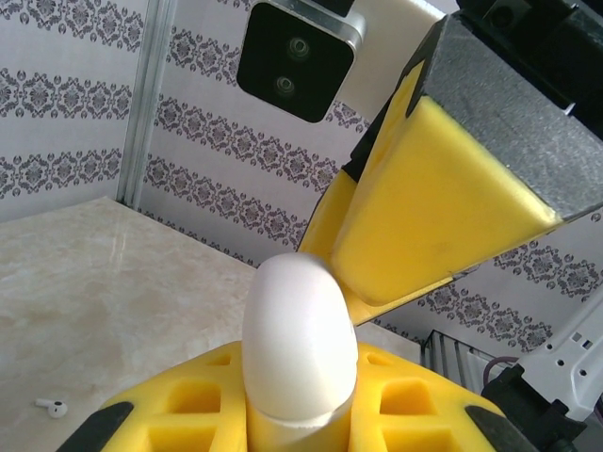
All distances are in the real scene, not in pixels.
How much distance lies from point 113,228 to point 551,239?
78.0 centimetres

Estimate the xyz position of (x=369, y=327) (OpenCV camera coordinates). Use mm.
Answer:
(134, 177, 667)

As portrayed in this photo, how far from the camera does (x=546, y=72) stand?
3.98 inches

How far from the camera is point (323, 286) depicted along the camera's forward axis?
70mm

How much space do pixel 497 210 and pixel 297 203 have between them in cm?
68.5

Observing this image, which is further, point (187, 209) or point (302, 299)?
point (187, 209)

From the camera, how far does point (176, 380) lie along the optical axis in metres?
0.069

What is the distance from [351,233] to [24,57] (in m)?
0.667

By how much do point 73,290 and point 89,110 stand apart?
14.20 inches

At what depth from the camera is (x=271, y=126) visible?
0.724m

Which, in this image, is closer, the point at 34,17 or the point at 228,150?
the point at 34,17

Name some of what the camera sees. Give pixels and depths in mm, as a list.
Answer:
- charging case (300, 344): 61 mm

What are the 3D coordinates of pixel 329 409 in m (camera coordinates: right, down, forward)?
(0.006, 0.030, 0.061)

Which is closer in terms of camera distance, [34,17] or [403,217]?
[403,217]

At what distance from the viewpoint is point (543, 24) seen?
101 millimetres

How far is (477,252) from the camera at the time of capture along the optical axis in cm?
7.0

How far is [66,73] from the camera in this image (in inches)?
24.00

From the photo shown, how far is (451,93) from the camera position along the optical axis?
0.074m
